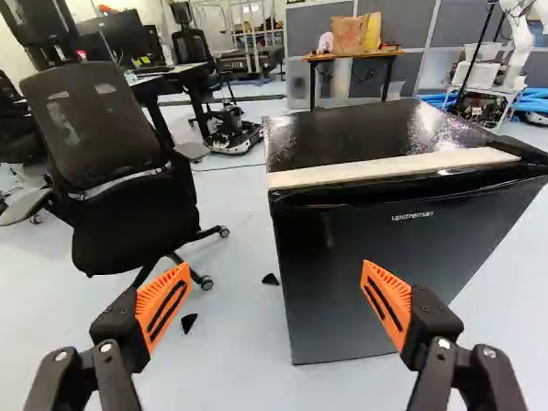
Q1. How far is it from the fridge @ column 376, row 256 over to the surface at column 371, row 256 in centimetres?
A1. 1.3 cm.

Q2. Straight-line distance, the surface at column 56, row 371 to the surface at column 338, row 90 in centimetres?
A2. 339.9 cm.

Q3. camera to the surface at column 82, row 291 distance pls
Give it in centimetres.
A3. 115.9 cm.

Q4. distance camera the surface at column 401, row 36
Give it in centimetres.
A4. 242.6 cm.

Q5. Using depth, how far is the surface at column 468, row 99 from the surface at column 82, row 291 in centimetres?
A5. 344.3 cm.

Q6. Compute the norm of the vector from the surface at column 453, row 198 to the surface at column 401, row 36. Give it in centimetres.
A6. 297.2 cm.

